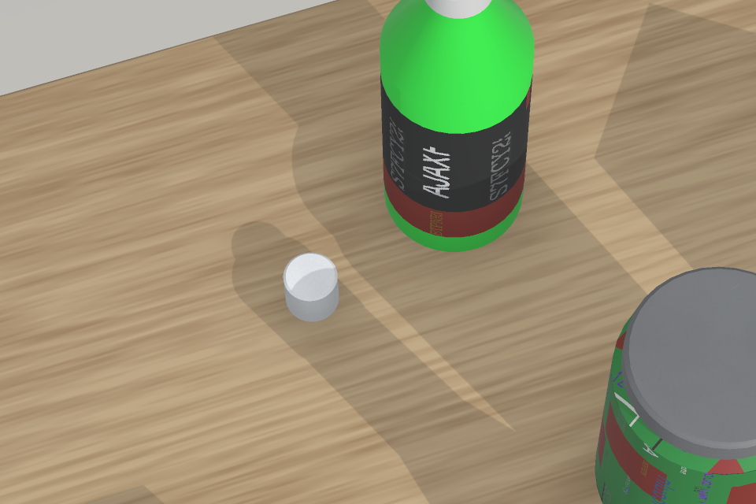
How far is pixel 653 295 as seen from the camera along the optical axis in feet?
3.163

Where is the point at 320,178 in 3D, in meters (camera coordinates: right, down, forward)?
(-0.027, -0.035, 1.142)

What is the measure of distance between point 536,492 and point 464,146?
0.528ft

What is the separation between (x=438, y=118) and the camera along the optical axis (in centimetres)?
101.3

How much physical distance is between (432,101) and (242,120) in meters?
0.176

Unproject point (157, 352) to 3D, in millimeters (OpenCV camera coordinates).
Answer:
(-102, 47, 1102)

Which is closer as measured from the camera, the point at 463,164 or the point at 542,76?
the point at 463,164

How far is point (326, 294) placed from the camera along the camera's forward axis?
1088 millimetres

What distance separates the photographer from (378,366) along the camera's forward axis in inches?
43.19

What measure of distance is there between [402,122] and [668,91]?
18.4 centimetres

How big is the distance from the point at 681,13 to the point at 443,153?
0.201 m

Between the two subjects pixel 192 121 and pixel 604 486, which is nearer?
pixel 604 486

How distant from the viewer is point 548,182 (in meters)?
1.139

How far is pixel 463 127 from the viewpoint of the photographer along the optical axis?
101.8cm

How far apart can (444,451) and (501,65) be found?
0.612ft

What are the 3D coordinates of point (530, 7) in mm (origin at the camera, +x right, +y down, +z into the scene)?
(76, -122, 1184)

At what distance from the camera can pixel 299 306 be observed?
1.095 m

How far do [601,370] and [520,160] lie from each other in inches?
4.10

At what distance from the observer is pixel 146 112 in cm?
116.1

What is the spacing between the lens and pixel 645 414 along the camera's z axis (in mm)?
947
